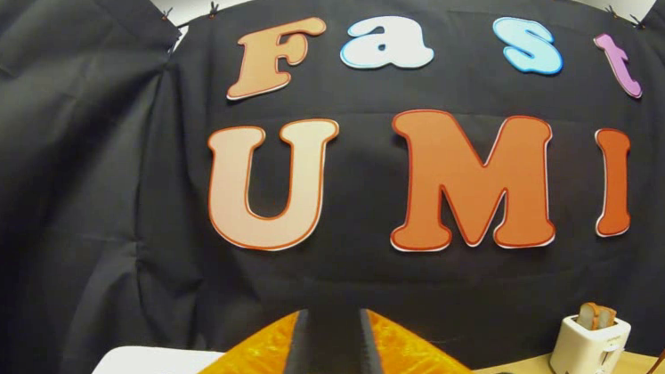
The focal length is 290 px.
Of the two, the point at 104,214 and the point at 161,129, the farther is the point at 161,129.
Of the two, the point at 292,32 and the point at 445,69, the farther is the point at 292,32.
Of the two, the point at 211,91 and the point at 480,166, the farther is the point at 211,91.
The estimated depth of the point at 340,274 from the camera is 44.3 cm.
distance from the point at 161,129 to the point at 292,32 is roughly 38.9 cm
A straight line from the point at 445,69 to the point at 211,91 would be 48.2 cm long.
